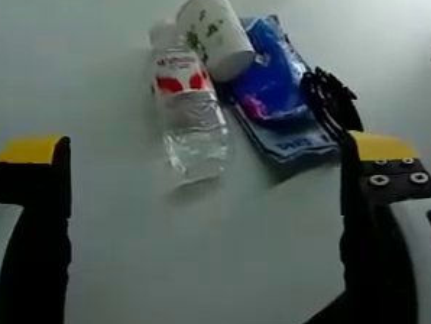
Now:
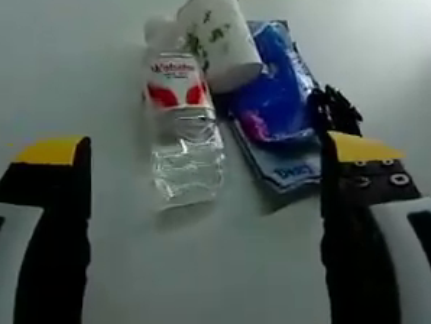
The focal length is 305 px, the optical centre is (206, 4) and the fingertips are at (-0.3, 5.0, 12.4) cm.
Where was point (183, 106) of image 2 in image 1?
[187, 90]
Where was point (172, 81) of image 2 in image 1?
[177, 71]
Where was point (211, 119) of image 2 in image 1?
[213, 100]
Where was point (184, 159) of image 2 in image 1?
[192, 139]
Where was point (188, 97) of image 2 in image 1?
[191, 83]
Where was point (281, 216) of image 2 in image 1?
[288, 186]
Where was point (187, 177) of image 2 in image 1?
[196, 154]
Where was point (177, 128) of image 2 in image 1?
[184, 109]
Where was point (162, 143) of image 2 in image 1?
[173, 127]
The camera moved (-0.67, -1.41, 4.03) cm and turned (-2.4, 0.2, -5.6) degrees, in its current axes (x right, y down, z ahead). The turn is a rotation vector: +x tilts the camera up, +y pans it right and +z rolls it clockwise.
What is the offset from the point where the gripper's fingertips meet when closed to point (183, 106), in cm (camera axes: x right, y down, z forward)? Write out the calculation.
In image 1: (187, 90)
Lens distortion: small
Without the rotation = (187, 90) rotated by (2.4, -0.2, 5.6) degrees = (179, 74)
Disparity in y = 74 - 106 = -32 px
Pixels from centre = 74 - 4 = 70 px
Depth = (focal length * move down - pixels from centre * move ahead) / disparity = (305 * (-1.41) - 70 * 4.03) / (-32) = (-430.05 - 282.1) / (-32) = -712.15 / (-32) = 22.3 cm
Right of the camera ~ -1.7 cm
Down from the camera ~ 7.7 cm
Offset = (right, down, depth) - fingertips = (-1.7, 7.7, 22.3) - (-0.3, 5.0, 12.4) = (-1.4, 2.7, 9.9) cm
Would the fingertips close on that exact spot? no
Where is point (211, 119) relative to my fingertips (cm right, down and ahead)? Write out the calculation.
In image 1: (213, 100)
Lens distortion: small
Without the rotation = (213, 100) rotated by (2.4, -0.2, 5.6) degrees = (203, 86)
Disparity in y = 86 - 119 = -33 px
Pixels from centre = 86 - 4 = 82 px
Depth = (focal length * move down - pixels from centre * move ahead) / disparity = (305 * (-1.41) - 82 * 4.03) / (-33) = (-430.05 - 330.46) / (-33) = -760.51 / (-33) = 23.0 cm
Right of the camera ~ 0.4 cm
Down from the camera ~ 9.1 cm
Offset = (right, down, depth) - fingertips = (0.4, 9.1, 23.0) - (-0.3, 5.0, 12.4) = (0.7, 4.1, 10.6) cm
Would the fingertips close on that exact spot? no
